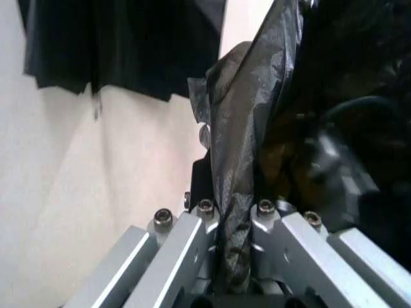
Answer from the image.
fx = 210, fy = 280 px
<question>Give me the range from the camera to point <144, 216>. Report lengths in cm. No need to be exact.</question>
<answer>Roughly 47 cm</answer>
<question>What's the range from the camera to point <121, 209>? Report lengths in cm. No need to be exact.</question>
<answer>Roughly 44 cm</answer>
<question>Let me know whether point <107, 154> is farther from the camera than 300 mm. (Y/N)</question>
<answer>Y</answer>
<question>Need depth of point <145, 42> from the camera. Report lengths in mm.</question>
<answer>Roughly 322 mm</answer>
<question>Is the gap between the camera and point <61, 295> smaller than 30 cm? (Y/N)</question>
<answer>N</answer>
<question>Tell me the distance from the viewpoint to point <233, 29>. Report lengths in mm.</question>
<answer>Roughly 427 mm</answer>
